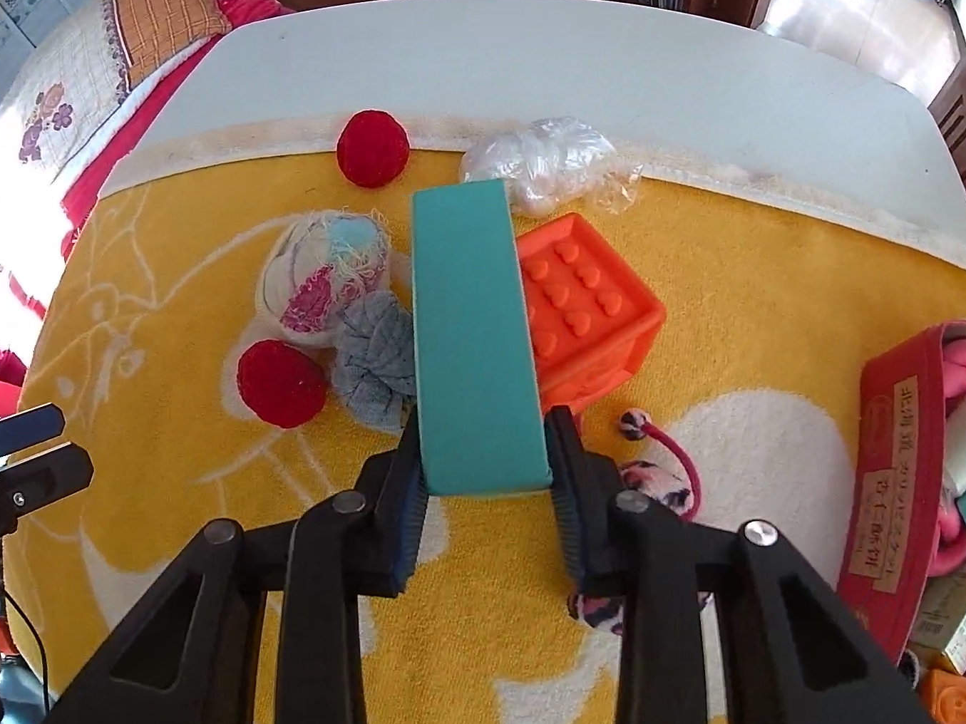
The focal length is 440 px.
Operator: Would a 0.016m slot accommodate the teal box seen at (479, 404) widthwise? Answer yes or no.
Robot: no
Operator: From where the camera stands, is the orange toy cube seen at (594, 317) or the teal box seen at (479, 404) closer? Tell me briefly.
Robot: The nearer one is the teal box.
